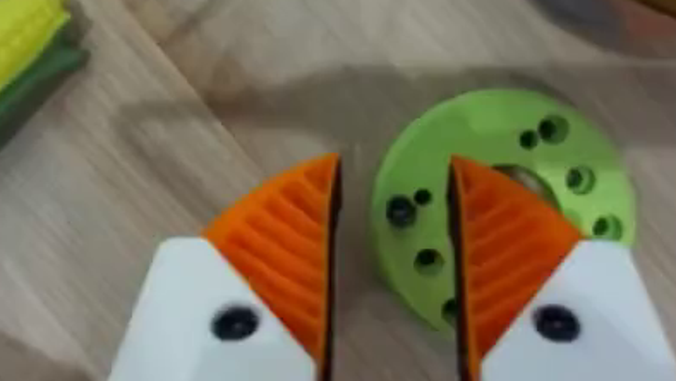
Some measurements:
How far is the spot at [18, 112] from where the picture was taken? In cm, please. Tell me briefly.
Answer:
About 22.8 cm.
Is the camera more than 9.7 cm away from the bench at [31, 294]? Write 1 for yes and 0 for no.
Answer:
1
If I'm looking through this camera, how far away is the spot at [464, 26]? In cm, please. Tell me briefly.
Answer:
Roughly 21.8 cm from the viewpoint.
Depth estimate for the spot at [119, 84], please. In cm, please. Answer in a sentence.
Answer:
Its depth is about 22.7 cm.
